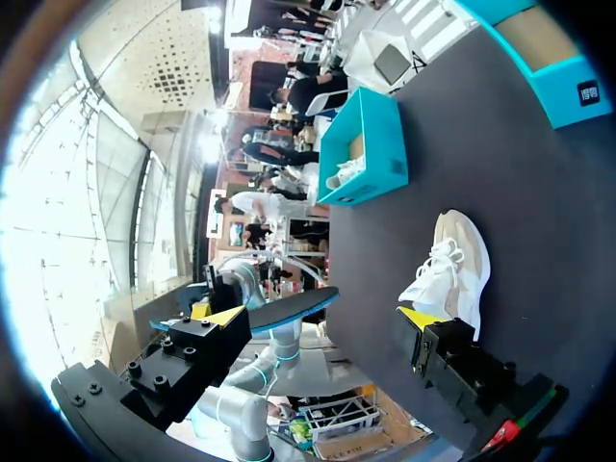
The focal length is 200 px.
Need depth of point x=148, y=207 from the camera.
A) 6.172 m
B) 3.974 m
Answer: B
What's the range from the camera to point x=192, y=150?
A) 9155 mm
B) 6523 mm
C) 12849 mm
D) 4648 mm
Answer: D
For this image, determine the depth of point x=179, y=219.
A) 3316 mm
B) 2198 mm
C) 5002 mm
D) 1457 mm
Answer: C
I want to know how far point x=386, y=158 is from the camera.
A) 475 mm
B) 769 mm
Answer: A
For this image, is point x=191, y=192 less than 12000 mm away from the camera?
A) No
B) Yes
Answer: B
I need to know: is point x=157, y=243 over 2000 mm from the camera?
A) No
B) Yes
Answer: B
